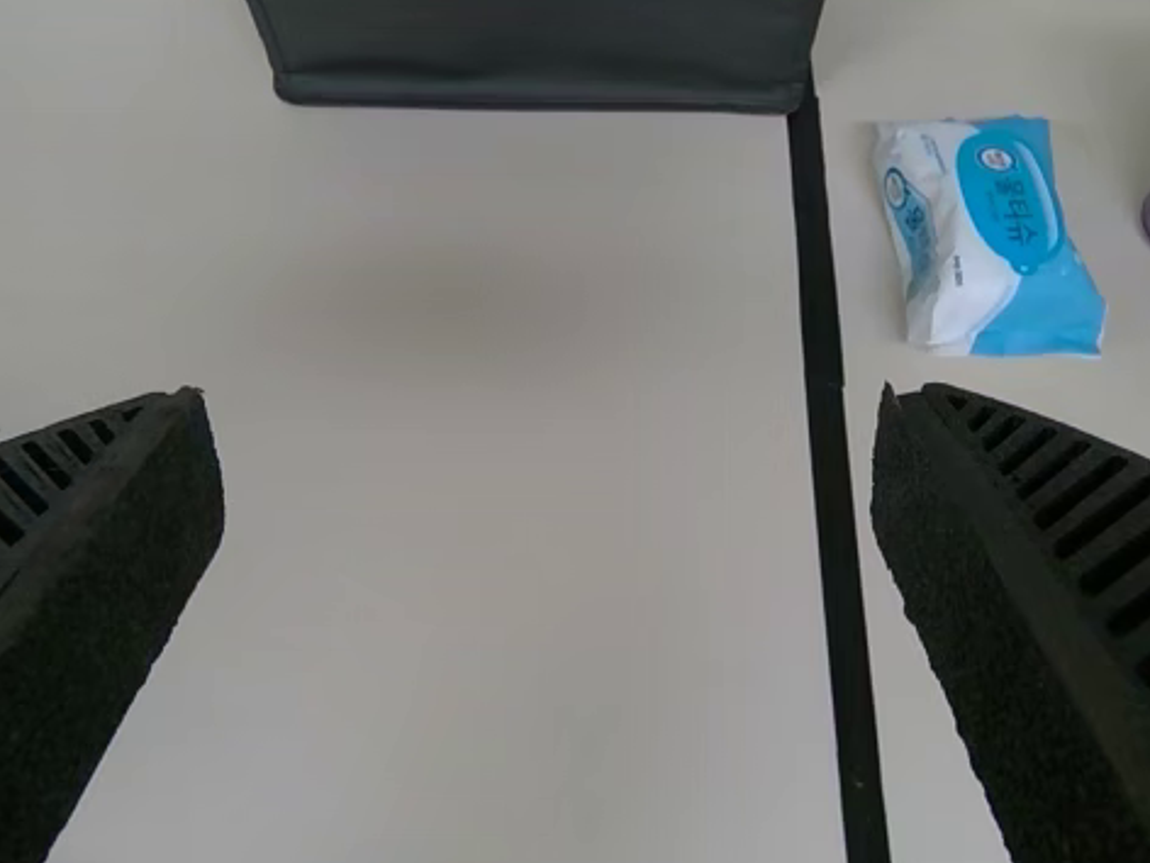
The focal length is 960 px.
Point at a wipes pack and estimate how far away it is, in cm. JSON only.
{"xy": [1000, 286], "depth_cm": 43.8}
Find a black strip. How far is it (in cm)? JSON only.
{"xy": [812, 208], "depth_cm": 51.5}
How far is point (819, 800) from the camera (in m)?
0.393
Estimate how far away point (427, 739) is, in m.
0.401
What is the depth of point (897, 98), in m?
0.549
